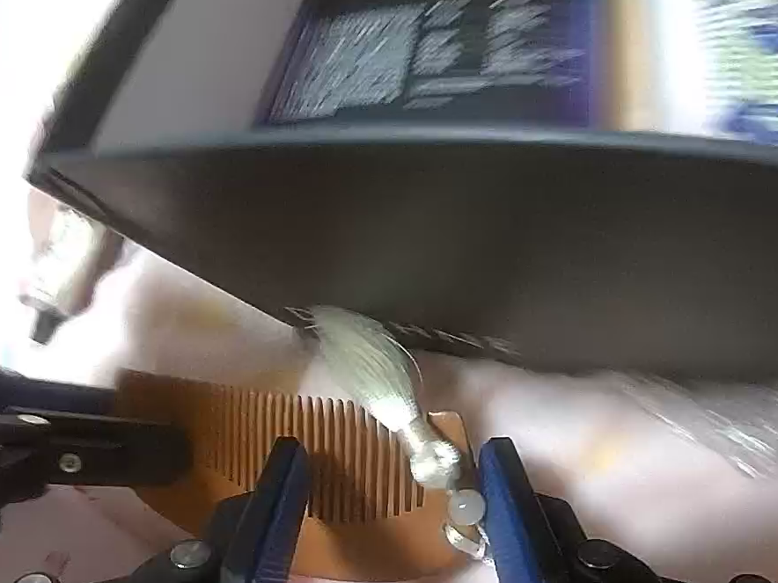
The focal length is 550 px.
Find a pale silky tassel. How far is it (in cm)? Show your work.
Pixel: (363, 358)
Edge pixels: (323, 307), (458, 477)
Size in the image = √((458 - 323)² + (477 - 307)²) = 217 px
Actual size ≈ 5.4 cm
Distance = focal length · actual size / size in the image = 550 · 5.4 / 217 = 13.7 cm
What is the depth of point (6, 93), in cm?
38.0
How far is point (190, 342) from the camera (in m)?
0.198
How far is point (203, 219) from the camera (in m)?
0.100
